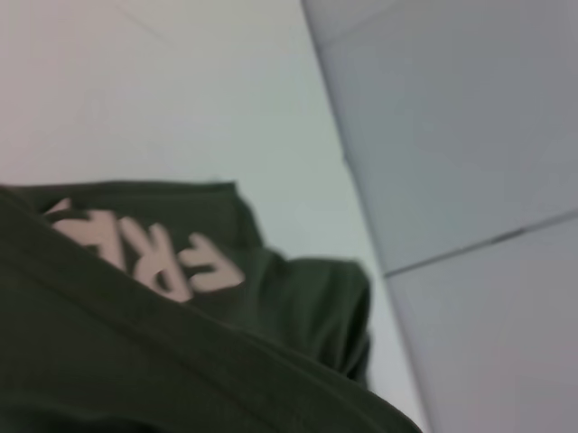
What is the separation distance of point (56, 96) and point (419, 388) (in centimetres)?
64.7

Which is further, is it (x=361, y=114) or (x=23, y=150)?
(x=361, y=114)

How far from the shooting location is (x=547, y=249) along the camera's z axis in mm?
727

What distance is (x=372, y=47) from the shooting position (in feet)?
2.797

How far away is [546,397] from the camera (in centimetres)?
71.8

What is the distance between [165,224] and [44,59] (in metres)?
0.115

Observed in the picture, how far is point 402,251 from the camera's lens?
0.807m

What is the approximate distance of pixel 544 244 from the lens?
2.393 ft

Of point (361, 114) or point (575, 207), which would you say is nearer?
point (575, 207)

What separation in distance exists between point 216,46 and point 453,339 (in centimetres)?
50.9

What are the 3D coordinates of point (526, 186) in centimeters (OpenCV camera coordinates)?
(32.7, -4.6, 74.3)

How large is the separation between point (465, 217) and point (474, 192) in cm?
3.7

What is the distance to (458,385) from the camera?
764mm

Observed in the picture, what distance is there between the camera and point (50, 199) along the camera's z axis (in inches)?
10.55

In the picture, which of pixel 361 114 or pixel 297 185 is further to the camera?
pixel 361 114

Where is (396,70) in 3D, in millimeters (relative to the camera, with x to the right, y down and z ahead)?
(172, -226, 832)

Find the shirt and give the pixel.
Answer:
(135,360)

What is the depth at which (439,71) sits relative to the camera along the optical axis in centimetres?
80.4
